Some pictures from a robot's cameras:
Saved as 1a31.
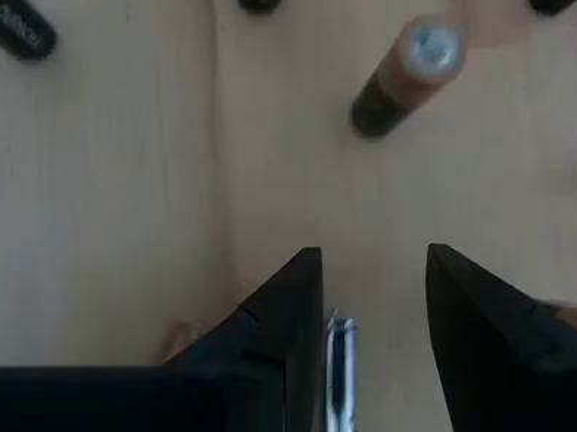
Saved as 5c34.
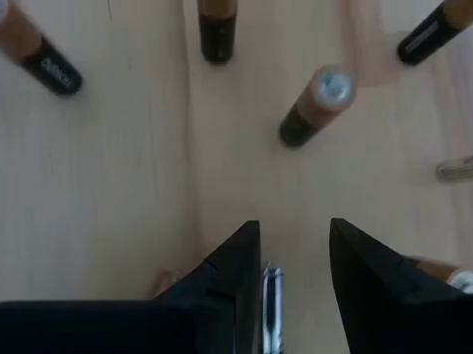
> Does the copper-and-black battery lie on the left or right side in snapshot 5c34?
right
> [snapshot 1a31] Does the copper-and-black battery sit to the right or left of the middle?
right
